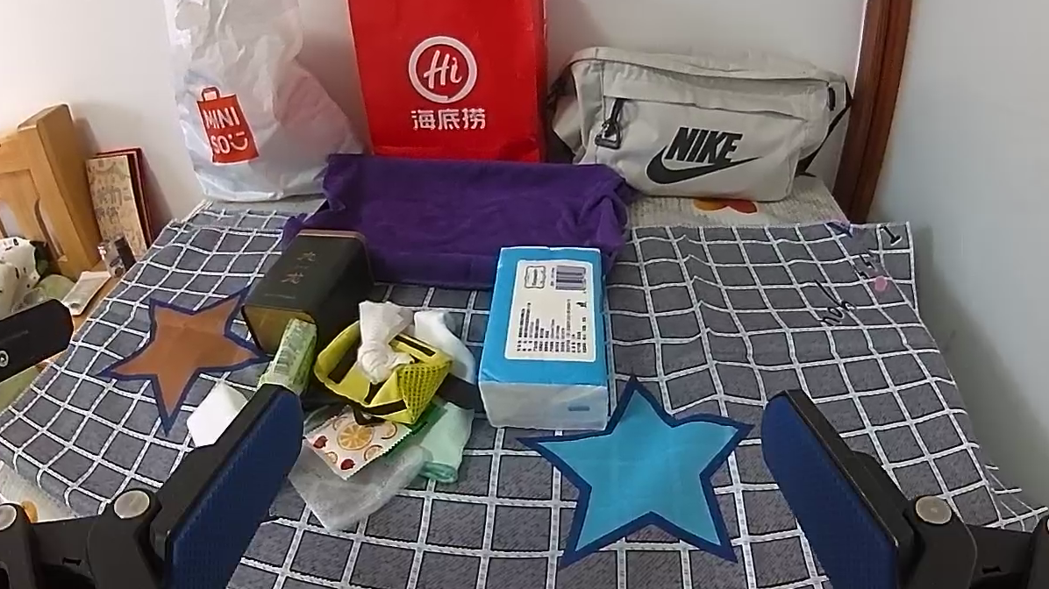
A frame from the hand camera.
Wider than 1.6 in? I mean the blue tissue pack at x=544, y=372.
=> Yes.
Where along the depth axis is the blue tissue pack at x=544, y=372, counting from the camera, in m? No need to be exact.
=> 0.36 m.
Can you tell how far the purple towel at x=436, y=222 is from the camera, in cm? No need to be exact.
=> 62 cm.
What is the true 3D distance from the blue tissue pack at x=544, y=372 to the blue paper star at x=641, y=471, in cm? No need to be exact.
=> 10 cm.
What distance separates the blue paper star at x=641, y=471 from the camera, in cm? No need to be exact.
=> 35 cm.
